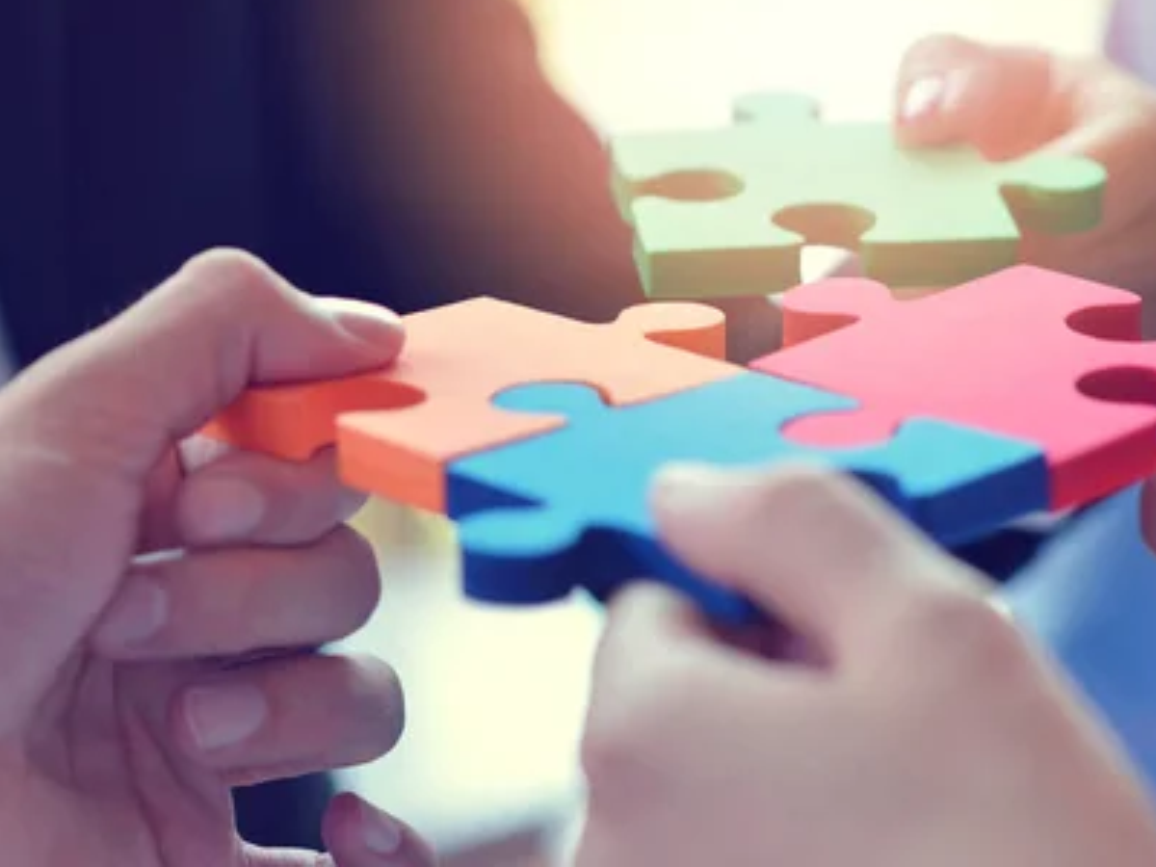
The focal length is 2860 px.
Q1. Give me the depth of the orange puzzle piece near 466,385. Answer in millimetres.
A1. 425 mm.

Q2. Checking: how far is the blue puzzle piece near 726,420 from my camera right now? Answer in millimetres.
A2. 408 mm.

